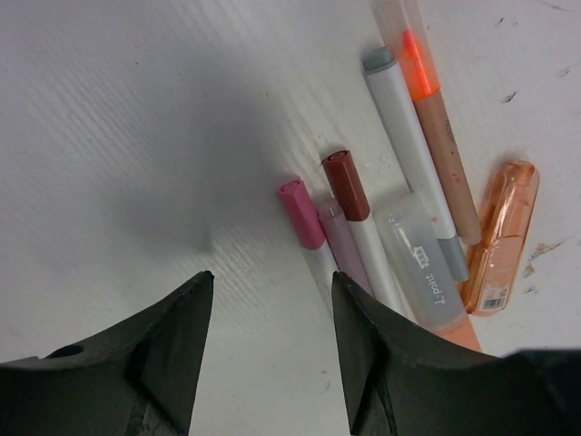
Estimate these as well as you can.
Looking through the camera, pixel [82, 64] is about 124 millimeters away.
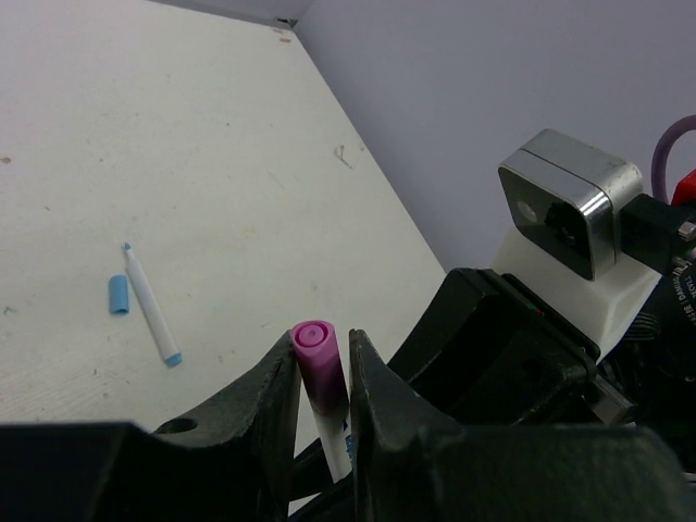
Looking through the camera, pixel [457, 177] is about 745 millimeters away.
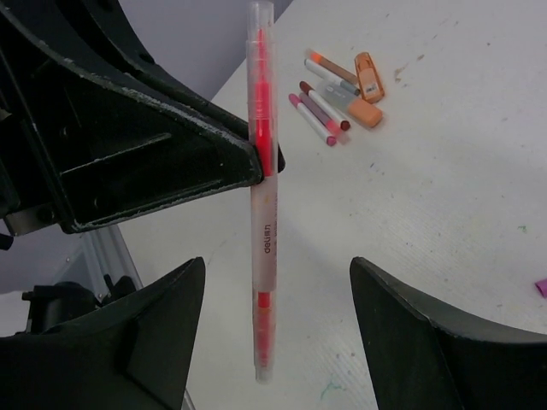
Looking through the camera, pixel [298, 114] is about 483 millimeters away.
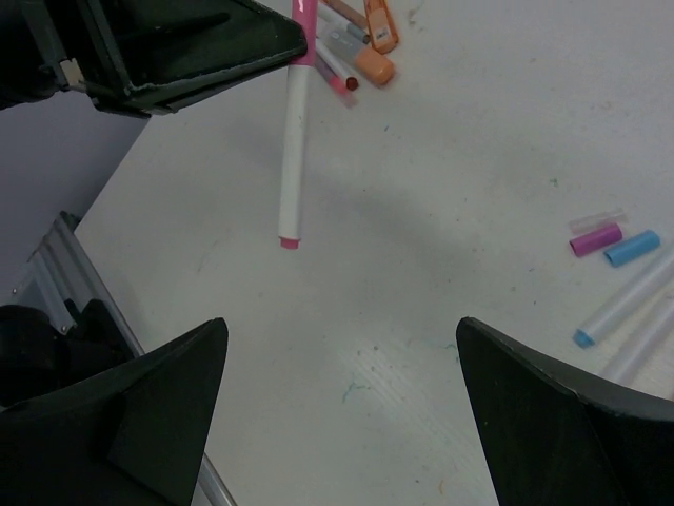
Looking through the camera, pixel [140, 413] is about 86 millimeters away.
